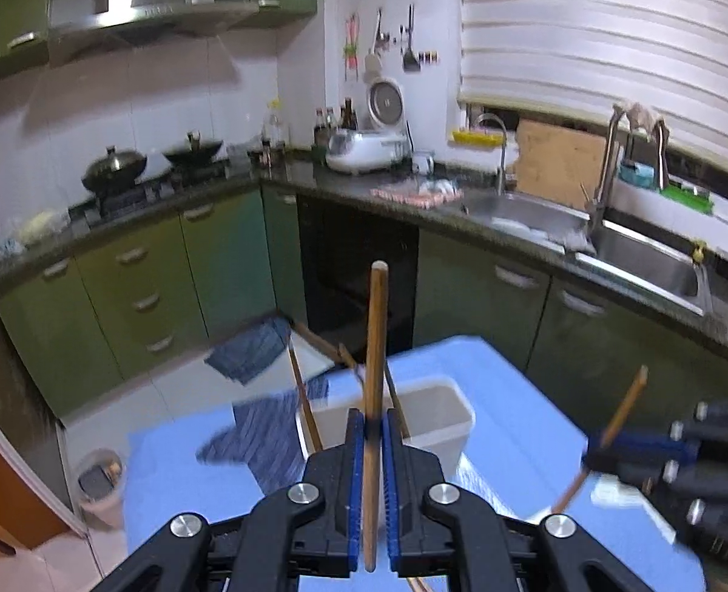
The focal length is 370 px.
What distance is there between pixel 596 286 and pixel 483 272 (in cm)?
30.2

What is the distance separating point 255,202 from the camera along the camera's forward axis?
5.264ft

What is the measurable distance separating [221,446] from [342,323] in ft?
3.598

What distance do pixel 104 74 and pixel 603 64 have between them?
2.129 meters

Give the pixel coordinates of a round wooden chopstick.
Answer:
(374, 394)

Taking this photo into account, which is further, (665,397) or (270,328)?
(270,328)

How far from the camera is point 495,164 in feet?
4.439

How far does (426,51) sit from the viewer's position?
4.443 ft

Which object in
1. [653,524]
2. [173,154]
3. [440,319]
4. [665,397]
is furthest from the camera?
[173,154]

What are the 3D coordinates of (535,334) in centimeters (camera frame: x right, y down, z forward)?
(43.4, 9.2, 87.1)

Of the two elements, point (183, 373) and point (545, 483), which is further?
point (183, 373)

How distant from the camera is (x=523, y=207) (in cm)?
111.3

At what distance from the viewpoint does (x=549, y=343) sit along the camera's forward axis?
846 mm

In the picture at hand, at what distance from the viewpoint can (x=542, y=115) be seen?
3.973 ft

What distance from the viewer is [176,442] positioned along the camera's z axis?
17.60 inches

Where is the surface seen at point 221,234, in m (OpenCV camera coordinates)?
(-0.626, -0.280, 1.547)

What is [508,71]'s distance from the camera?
1212mm

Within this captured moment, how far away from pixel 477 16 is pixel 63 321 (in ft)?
6.799
